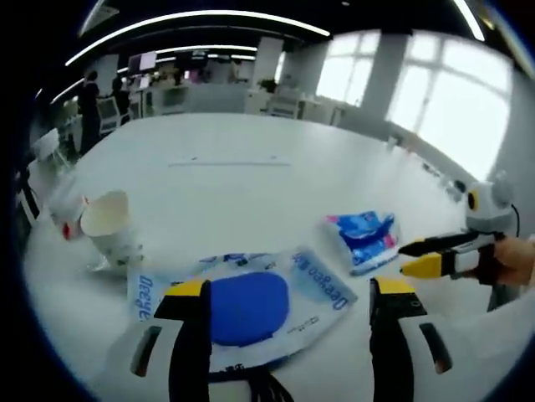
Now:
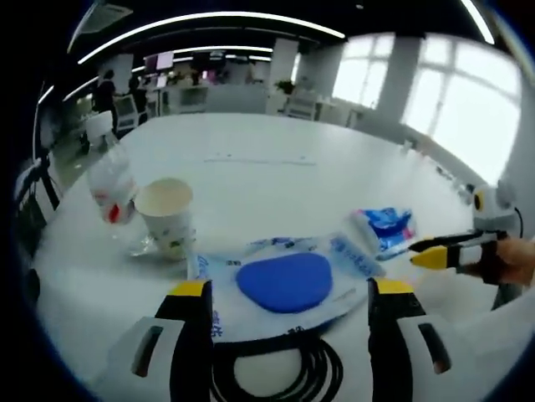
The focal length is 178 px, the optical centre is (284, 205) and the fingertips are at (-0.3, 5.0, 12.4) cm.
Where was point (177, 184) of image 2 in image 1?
[119, 199]
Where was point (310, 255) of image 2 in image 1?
[266, 275]
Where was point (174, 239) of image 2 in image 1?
[118, 257]
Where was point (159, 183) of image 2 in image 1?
[104, 199]
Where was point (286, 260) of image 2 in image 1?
[238, 281]
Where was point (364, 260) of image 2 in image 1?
[331, 280]
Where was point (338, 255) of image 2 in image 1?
[301, 275]
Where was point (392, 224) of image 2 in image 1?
[371, 232]
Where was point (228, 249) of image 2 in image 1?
[174, 267]
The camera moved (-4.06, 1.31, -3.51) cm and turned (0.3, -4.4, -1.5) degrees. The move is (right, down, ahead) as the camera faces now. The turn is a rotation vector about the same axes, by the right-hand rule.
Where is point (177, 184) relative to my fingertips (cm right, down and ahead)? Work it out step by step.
Same point in image 1: (119, 199)
Lens distortion: too large to triangulate
Estimated depth ≈ 17.6 cm
Right of the camera ≈ -12.2 cm
Down from the camera ≈ -2.4 cm
From the fingertips = (right, down, depth) - fingertips = (-12.2, -2.4, 17.6) - (-0.3, 5.0, 12.4) = (-11.9, -7.4, 5.2) cm
If I closed now, would that point be between the fingertips? no
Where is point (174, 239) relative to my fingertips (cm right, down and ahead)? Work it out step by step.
Same point in image 1: (118, 257)
Lens distortion: too large to triangulate
Estimated depth ≈ 16.0 cm
Right of the camera ≈ -11.7 cm
Down from the camera ≈ 3.5 cm
From the fingertips = (right, down, depth) - fingertips = (-11.7, 3.5, 16.0) - (-0.3, 5.0, 12.4) = (-11.4, -1.5, 3.6) cm
If I closed now, would that point be between the fingertips? no
